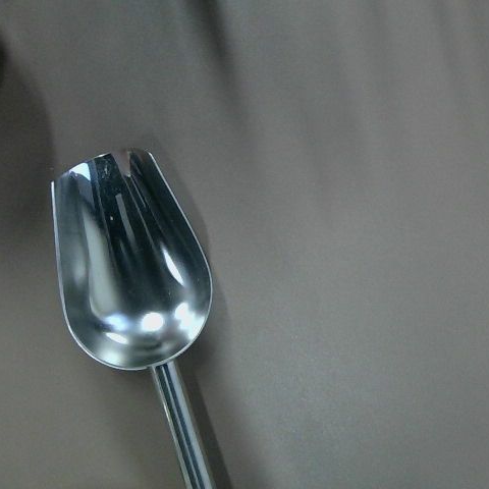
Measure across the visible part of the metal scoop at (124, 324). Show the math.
Actual size ≈ 8.9 cm
Edges: (70, 330), (207, 315)
Apparent size = √((207 - 70)² + (330 - 315)²) = 138 px
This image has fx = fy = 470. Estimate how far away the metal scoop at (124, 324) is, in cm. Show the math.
Distance = focal length · actual size / apparent size = 470 · 8.9 / 138 = 30.3 cm
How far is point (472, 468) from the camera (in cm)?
36.3
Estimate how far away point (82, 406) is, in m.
0.35
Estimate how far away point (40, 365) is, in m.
0.35
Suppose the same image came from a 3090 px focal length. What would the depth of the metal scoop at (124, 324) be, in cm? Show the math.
Distance = focal length · actual size / apparent size = 3090 · 8.9 / 138 = 199.3 cm
